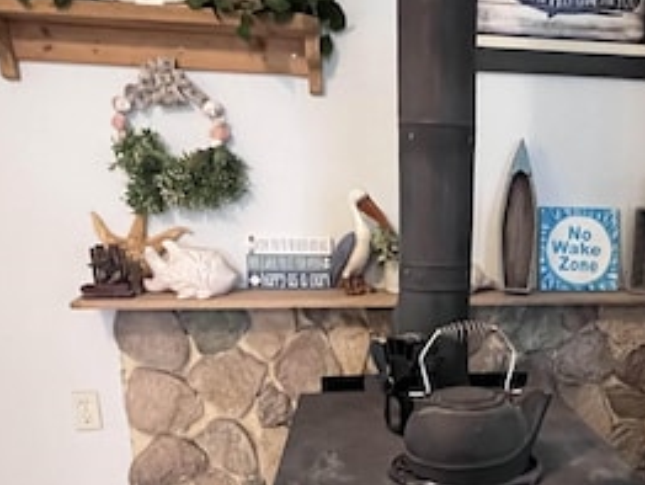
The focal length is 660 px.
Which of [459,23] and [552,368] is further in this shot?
[552,368]

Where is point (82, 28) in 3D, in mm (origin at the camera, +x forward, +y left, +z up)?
(2060, 593, 530)

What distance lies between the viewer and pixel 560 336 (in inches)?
78.0

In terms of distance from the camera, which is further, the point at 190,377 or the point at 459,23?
the point at 190,377

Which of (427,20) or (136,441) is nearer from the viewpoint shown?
(427,20)

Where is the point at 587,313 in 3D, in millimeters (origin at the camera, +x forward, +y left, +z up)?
(1982, -850, -225)

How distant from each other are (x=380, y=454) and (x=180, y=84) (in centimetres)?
124

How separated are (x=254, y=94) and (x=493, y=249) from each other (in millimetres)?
818

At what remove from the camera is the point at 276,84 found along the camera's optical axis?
2060 mm

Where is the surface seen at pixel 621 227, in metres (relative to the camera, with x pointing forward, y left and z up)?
(2.00, -0.96, 0.05)

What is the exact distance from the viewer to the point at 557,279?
1.96m

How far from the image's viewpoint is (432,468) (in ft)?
3.50

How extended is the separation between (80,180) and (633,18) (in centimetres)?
168

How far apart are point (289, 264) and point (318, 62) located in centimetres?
56

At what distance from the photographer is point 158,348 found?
6.86ft

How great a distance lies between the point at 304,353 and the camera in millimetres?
2048

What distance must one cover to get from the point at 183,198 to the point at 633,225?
136cm

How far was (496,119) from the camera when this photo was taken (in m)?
2.02

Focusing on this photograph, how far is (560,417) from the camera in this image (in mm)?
1407

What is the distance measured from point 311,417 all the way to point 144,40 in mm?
1156

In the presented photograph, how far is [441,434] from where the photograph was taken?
106cm
